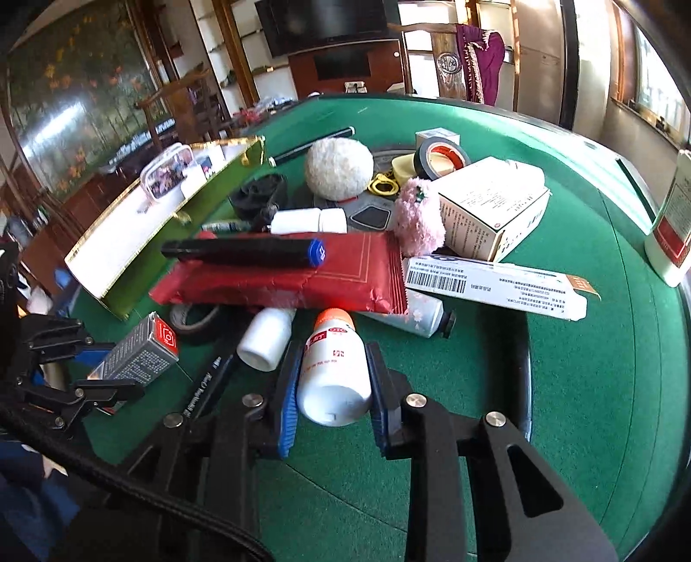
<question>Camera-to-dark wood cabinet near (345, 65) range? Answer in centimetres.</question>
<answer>166.7</answer>
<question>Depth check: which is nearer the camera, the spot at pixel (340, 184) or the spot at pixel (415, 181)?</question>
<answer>spot at pixel (415, 181)</answer>
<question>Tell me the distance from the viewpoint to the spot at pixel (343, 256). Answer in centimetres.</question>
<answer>15.9</answer>
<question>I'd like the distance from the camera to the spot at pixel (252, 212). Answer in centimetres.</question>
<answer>24.7</answer>
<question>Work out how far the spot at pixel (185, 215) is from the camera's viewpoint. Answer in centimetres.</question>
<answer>26.1</answer>
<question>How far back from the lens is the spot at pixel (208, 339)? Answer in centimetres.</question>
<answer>18.2</answer>
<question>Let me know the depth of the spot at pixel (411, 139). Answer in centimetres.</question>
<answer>33.8</answer>
